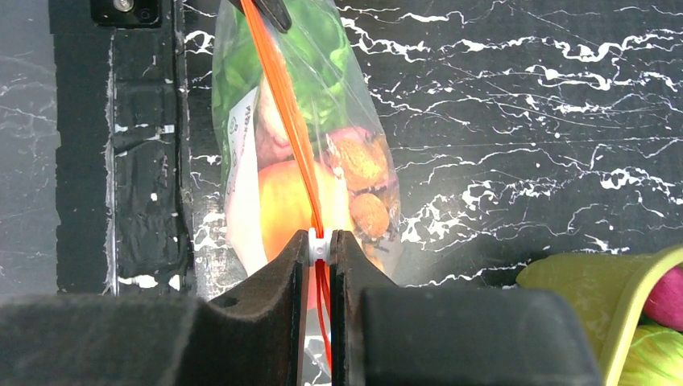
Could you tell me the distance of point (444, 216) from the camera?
1.347 ft

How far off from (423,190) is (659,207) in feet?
1.06

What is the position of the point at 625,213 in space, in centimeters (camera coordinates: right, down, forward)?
(36.4, 2.2, 44.3)

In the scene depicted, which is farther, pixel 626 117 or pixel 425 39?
pixel 626 117

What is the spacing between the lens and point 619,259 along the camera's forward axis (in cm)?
30.2

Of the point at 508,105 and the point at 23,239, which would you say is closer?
the point at 23,239

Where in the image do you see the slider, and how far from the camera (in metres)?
(319, 248), 0.135 metres

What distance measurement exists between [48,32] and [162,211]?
227mm

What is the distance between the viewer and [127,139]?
371mm

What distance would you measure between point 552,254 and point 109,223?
0.51 m

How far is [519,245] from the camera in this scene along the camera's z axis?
0.42 metres

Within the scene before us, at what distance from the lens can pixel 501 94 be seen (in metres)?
0.43

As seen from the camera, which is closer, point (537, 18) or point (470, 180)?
point (470, 180)

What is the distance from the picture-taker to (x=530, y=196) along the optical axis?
427 mm

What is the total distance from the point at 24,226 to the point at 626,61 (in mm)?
742

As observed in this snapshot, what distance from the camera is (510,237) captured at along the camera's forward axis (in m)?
0.42

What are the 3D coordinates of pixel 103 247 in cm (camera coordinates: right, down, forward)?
(-24.7, 5.3, 35.9)

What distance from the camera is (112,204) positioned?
0.36 meters
